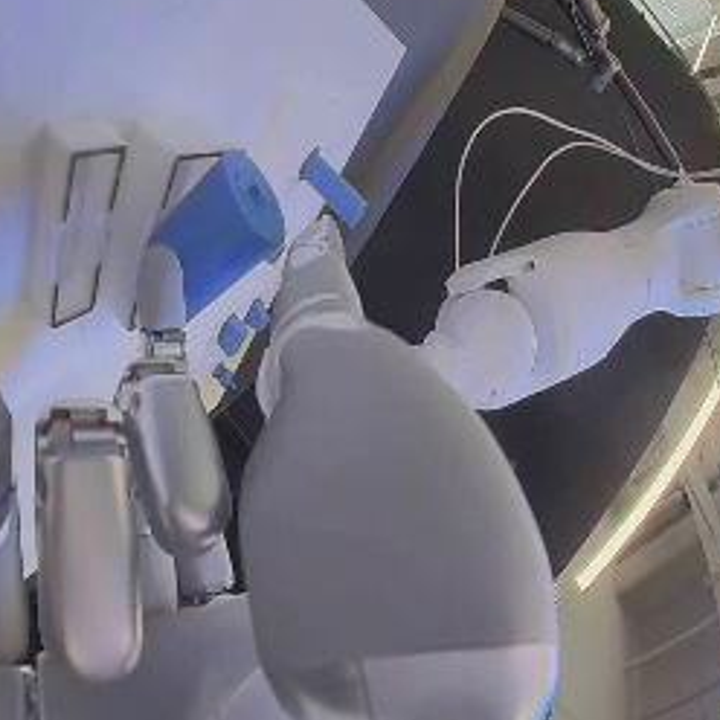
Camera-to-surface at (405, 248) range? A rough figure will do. 771 mm
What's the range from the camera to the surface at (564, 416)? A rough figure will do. 977 mm
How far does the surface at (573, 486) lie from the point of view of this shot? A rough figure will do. 1021 mm
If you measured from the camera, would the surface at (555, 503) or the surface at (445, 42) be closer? the surface at (445, 42)
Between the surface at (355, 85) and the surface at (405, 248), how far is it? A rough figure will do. 539 mm
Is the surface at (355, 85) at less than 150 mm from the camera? no
